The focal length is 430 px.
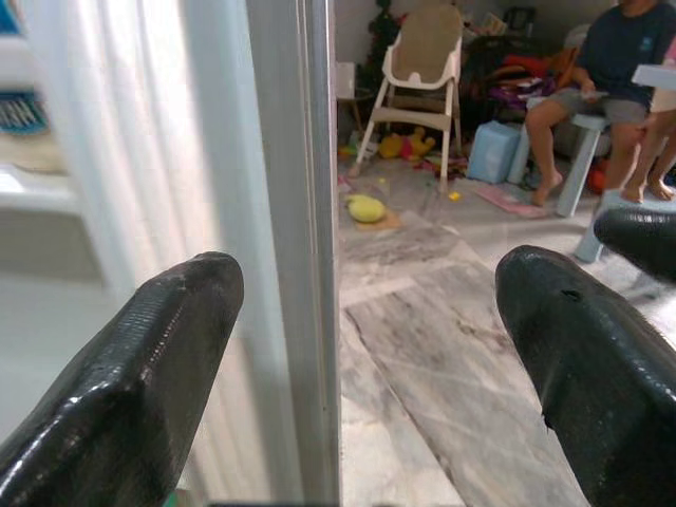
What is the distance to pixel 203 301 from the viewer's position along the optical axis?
79mm

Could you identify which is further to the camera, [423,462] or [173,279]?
[423,462]

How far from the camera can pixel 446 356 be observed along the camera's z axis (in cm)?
121.6

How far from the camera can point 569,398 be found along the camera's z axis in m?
0.07

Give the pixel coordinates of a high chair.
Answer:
(417, 63)

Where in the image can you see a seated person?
[618,74]

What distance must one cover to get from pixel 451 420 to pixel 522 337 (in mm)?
1053

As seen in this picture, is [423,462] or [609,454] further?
[423,462]

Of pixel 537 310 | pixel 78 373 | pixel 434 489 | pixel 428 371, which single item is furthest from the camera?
pixel 428 371

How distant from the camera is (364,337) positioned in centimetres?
128.1

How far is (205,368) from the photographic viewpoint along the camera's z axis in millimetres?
81

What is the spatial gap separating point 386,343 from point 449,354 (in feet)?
0.60

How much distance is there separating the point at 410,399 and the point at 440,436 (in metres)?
0.12

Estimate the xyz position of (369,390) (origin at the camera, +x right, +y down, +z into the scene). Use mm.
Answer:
(70, 360, 1114)

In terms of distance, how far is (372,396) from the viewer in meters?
1.10

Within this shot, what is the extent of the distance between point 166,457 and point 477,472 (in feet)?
3.39

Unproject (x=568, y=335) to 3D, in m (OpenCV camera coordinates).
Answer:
(0.038, 0.014, 0.072)

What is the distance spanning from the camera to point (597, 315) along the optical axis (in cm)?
6.9

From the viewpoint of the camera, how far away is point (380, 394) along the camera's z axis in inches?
43.36
